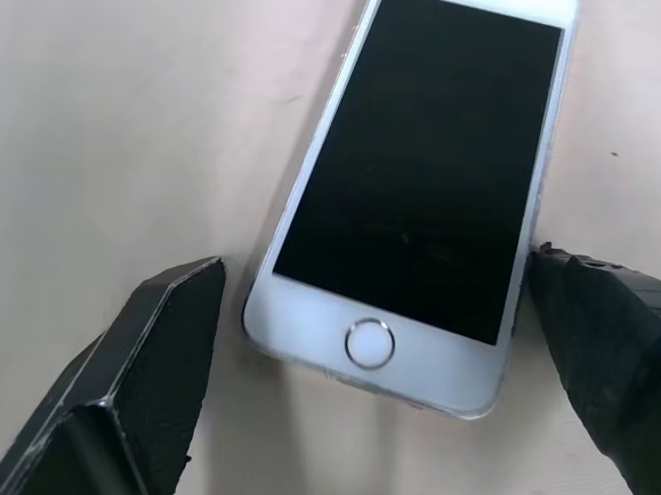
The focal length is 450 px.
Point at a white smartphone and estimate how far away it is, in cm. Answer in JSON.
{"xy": [387, 286], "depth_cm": 9.2}
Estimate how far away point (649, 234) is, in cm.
10.5
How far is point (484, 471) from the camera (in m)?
0.089
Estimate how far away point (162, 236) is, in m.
0.106
